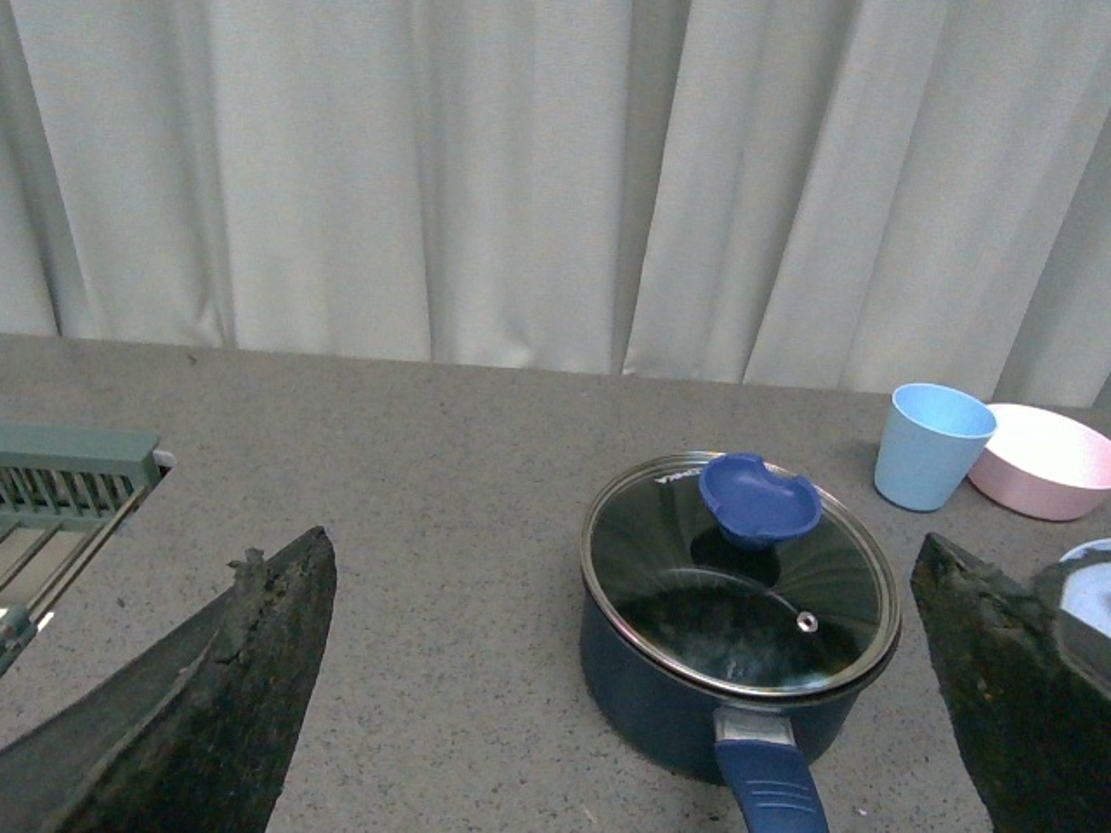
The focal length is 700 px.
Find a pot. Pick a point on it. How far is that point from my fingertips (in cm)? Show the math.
Where the fingertips would meet: pixel (625, 554), depth ≈ 10.2 cm
Pot: pixel (731, 658), depth ≈ 31.6 cm
Forward = object depth - fingertip depth = 31.6 - 10.2 = 21.4 cm
Right of the fingertips ≈ 7.1 cm
Down from the fingertips ≈ 8.7 cm
Total distance = √(forward² + right² + down²) = √(21.4² + 7.1² + 8.7²) = 24.2 cm
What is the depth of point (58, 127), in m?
0.585
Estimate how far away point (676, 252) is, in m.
0.623
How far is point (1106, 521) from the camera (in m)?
0.564
